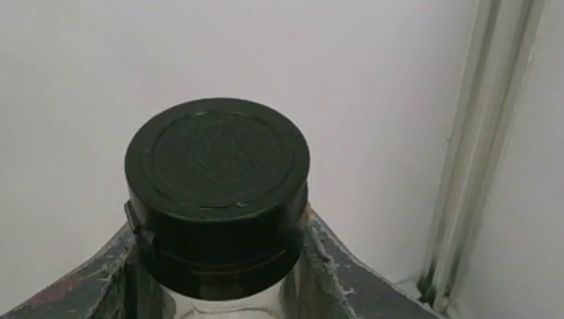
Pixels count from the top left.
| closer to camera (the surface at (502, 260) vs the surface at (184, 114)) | surface at (184, 114) |
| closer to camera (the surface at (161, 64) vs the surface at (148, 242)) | surface at (148, 242) |
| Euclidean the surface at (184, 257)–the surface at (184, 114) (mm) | 26 |
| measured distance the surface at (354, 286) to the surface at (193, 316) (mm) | 34 |
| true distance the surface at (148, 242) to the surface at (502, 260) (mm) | 479 |
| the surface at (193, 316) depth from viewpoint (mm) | 114 |
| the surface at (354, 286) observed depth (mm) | 97 |
